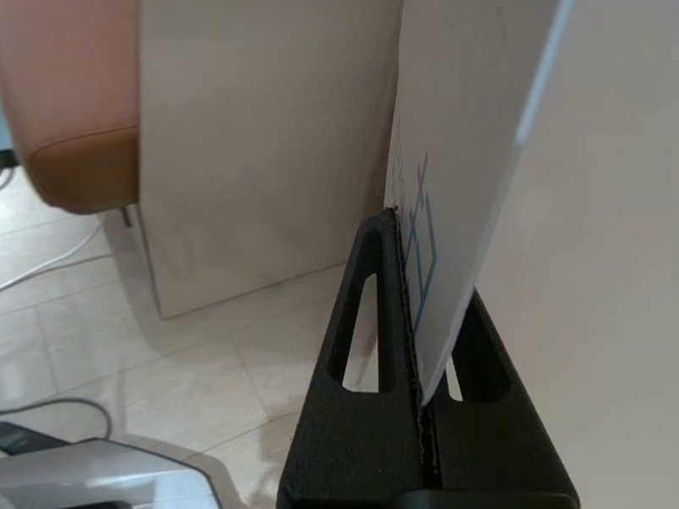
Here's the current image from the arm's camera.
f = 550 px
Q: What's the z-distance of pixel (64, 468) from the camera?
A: Roughly 25.2 inches.
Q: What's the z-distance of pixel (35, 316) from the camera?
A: Roughly 40.6 inches.
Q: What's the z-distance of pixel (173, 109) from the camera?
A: Roughly 28.4 inches.
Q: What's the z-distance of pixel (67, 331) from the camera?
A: Roughly 40.1 inches.
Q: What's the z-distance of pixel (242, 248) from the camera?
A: Roughly 39.3 inches.
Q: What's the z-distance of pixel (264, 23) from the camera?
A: Roughly 27.3 inches.
